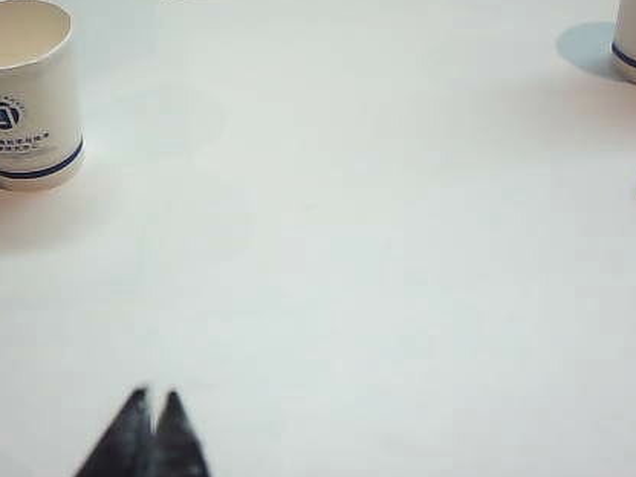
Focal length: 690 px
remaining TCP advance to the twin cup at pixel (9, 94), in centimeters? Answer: 23.7 centimeters
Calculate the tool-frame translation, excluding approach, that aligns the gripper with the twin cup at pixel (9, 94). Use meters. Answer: Left 0.094 meters / down 0.063 meters
